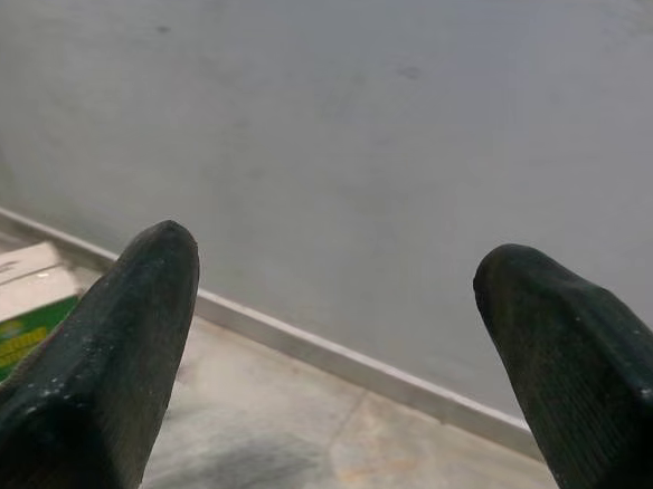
### So is point <562, 338> further from the camera than 7 in, would you say?
no

### I need to know: is point <189, 152> nearer the camera than point <267, 312> is?
yes

### Check whether point <501, 266> lies at a greater depth than point <105, 379>.
yes

### Is point <356, 310> nearer the camera than point <129, 356>, or is it the reverse?
Point <129, 356> is the nearer one.

### How far is point <356, 310> from point <189, 152> in inches?
Roughly 18.2 in.

